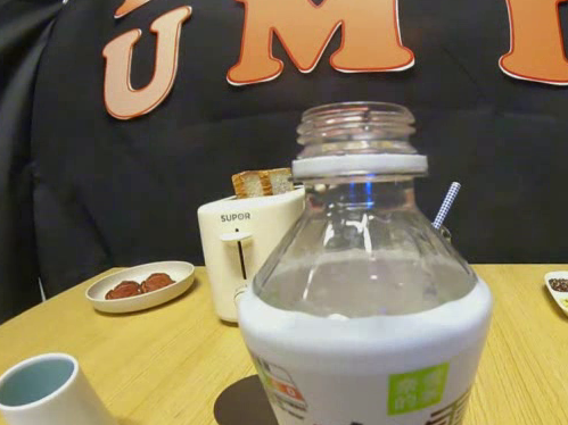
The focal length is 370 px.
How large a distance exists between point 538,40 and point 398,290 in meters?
0.658

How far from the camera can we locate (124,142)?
788 millimetres

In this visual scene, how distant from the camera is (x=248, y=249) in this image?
384mm

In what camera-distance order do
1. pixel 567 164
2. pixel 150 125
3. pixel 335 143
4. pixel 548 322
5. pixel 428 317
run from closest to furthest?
pixel 428 317 → pixel 335 143 → pixel 548 322 → pixel 567 164 → pixel 150 125

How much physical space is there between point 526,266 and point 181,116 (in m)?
0.692

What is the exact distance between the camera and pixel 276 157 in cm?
64.9

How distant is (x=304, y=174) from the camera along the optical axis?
85 mm

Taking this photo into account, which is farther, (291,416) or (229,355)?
(229,355)

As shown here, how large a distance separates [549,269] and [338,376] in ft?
1.744

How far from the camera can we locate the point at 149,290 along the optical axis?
0.552 meters

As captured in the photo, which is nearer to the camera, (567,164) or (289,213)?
(289,213)

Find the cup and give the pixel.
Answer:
[59, 424]

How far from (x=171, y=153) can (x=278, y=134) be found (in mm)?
241

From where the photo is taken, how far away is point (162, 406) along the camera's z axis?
10.93 inches

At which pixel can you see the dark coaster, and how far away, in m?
(245, 407), 0.261 m

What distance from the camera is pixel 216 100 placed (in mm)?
677

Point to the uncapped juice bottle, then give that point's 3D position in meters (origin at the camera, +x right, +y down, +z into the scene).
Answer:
(365, 353), at (0.014, 0.028, 0.060)

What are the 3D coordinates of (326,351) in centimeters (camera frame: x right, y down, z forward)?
(0.7, 2.8, 6.2)

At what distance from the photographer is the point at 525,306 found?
0.338m

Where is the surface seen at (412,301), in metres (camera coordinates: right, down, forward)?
(0.024, 0.019, 0.065)
